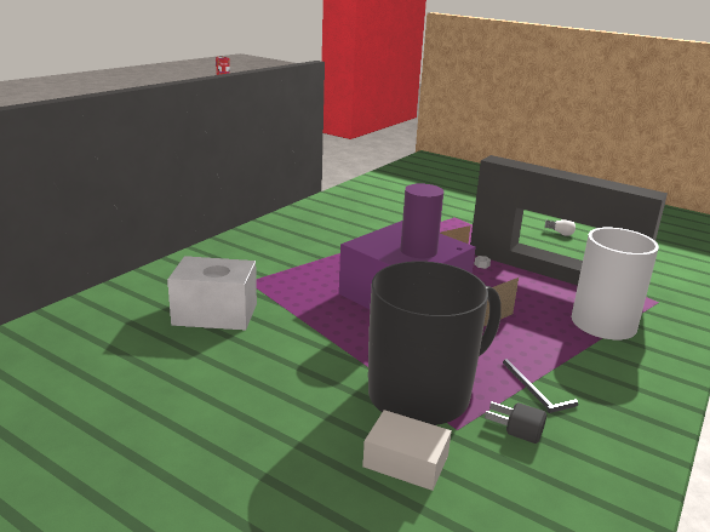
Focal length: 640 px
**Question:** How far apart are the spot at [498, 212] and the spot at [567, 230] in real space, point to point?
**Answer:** 15.0 centimetres

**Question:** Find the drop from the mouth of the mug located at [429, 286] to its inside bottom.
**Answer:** 9.7 centimetres

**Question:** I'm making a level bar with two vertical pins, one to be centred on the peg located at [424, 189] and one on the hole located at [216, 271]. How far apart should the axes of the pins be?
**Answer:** 20.0 centimetres

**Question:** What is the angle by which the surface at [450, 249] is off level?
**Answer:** 0°

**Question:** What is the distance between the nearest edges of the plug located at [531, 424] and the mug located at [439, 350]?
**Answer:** 1.7 centimetres

